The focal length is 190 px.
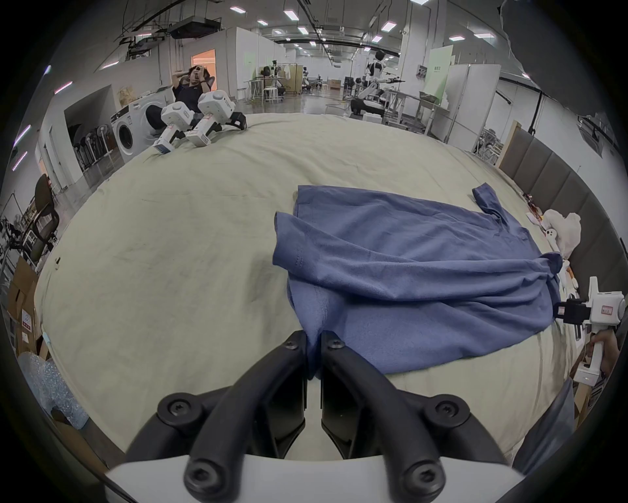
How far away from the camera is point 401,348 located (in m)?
0.137

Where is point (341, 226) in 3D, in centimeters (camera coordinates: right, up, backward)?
(3.3, 3.1, -22.4)

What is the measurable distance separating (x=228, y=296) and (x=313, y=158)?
0.333 m

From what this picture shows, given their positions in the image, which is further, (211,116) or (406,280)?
(211,116)

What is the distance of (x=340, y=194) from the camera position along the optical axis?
267 millimetres

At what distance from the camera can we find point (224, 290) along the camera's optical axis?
0.172 metres

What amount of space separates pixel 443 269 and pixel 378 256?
0.075 metres

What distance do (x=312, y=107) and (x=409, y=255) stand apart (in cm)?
455.4

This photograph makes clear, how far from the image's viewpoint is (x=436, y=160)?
491mm

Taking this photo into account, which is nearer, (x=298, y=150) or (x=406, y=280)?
(x=406, y=280)

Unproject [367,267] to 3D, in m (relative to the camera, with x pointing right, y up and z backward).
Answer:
(0.049, -0.014, -0.168)

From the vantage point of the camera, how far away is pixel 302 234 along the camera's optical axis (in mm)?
170

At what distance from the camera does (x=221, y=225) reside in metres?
0.231

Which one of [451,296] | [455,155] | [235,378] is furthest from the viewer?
[455,155]

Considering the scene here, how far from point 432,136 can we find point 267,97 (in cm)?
420.3

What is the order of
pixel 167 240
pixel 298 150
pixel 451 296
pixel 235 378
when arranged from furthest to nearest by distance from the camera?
pixel 298 150 > pixel 167 240 > pixel 451 296 > pixel 235 378

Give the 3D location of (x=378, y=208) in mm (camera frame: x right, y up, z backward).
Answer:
(94, 63, -255)

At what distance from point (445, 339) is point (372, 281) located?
99 mm

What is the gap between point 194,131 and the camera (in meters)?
0.412

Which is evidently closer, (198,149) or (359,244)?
(359,244)

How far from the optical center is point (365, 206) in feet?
0.844

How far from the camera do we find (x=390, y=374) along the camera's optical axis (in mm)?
130

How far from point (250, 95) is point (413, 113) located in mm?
4758
